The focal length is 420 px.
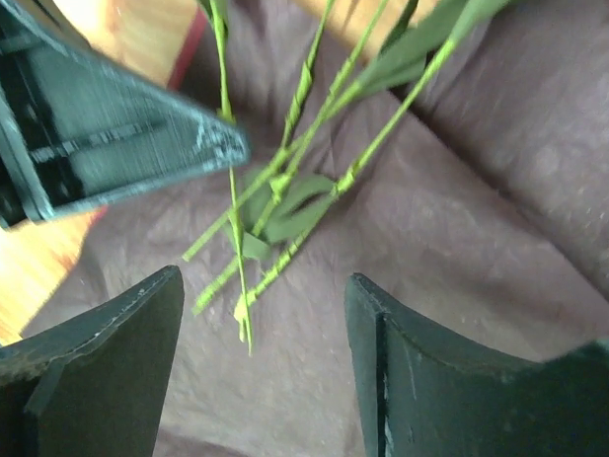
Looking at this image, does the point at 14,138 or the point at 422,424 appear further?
the point at 14,138

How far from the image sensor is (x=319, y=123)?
0.596ft

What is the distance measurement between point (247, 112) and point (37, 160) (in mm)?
91

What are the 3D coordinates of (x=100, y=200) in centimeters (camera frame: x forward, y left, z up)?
(16.1, 8.0, 1.1)

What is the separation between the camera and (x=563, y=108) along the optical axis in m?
0.15

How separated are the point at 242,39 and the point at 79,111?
0.08 m

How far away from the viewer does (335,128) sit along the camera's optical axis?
0.18 m

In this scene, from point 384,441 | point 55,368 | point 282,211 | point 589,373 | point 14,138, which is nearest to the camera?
point 589,373

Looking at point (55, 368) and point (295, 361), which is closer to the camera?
point (55, 368)

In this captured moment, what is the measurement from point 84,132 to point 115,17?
0.11 metres

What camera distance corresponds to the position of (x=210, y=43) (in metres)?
0.19

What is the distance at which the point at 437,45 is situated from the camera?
0.15m

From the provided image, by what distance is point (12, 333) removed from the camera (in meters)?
0.32

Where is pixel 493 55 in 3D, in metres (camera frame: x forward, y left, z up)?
(0.153, -0.067, 0.061)

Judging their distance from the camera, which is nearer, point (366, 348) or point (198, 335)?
point (366, 348)

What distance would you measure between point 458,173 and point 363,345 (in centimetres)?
7.2

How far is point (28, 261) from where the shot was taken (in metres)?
0.30

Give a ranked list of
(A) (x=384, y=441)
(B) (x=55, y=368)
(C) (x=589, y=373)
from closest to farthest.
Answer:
(C) (x=589, y=373), (B) (x=55, y=368), (A) (x=384, y=441)

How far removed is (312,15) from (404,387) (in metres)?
0.15

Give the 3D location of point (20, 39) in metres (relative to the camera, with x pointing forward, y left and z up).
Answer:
(0.138, 0.098, 0.065)

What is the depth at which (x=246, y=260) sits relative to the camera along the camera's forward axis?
8.22 inches

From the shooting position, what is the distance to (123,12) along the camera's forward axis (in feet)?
0.74

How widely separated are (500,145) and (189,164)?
0.12m
